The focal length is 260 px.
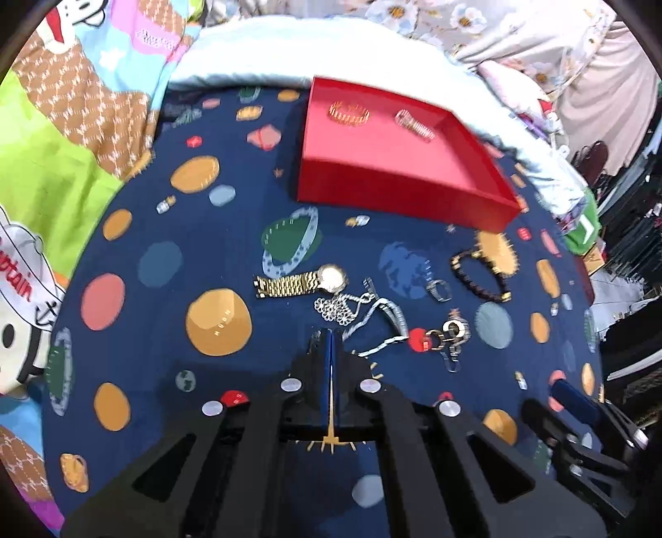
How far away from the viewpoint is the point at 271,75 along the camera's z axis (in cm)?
31.7

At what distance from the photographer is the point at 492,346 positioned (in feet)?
0.612

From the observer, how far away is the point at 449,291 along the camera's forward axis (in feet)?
0.674

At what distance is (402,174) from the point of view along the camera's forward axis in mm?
191

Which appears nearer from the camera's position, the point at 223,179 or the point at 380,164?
the point at 223,179

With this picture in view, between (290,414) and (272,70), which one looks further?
(272,70)

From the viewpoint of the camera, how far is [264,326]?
162 mm

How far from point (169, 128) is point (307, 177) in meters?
0.245

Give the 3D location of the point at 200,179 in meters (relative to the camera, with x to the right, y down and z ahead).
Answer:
(-0.129, -0.088, 0.216)

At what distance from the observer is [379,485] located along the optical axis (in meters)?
0.119

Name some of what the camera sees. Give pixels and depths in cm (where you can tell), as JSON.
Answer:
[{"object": "gold watch", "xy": [304, 282], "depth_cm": 17.9}, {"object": "silver chain", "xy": [375, 321]}]

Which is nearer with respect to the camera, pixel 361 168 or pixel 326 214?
pixel 361 168

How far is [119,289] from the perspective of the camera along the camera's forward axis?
147mm

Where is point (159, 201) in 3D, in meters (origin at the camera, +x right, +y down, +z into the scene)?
(-0.163, -0.064, 0.195)

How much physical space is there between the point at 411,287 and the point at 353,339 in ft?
0.221

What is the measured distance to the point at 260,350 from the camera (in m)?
0.154

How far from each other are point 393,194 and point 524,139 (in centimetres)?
62.6

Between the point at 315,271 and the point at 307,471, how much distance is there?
138 mm
